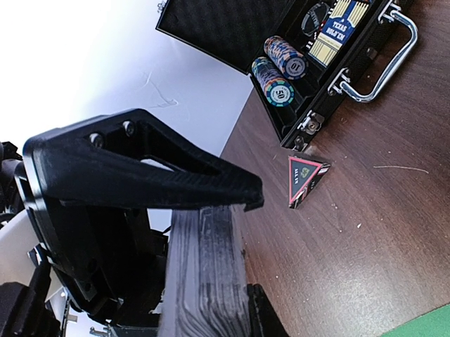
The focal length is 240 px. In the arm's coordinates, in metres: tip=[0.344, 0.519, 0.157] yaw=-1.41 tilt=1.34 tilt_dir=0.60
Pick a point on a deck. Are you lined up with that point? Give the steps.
Deck: pixel (204, 281)
Where the gripper would land if it went straight down: (386, 286)
Gap right in the image ≈ 0.024 m (measured in the arm's xy plane; from this camera angle, the point appears left of the landing spot)
Gap up in the image ≈ -0.001 m
Image right, in the arm's axes = (cos(yaw), sin(yaw)) = (cos(-1.41), sin(-1.41)) = (0.160, -0.987)
Image up, in the arm's axes = (-sin(yaw), cos(yaw)) = (0.987, 0.160)
Move = gap right × image right + gap up × image up = 0.024 × (0.160, -0.987) + (-0.001) × (0.987, 0.160) = (0.003, -0.024) m
Goal = tip + move = (0.344, 0.519) + (0.003, -0.024) = (0.347, 0.495) m
Distance to move = √(0.003² + (-0.024)²) = 0.024 m
Lined up (within 0.02 m)? 0.024 ≥ 0.02, so no
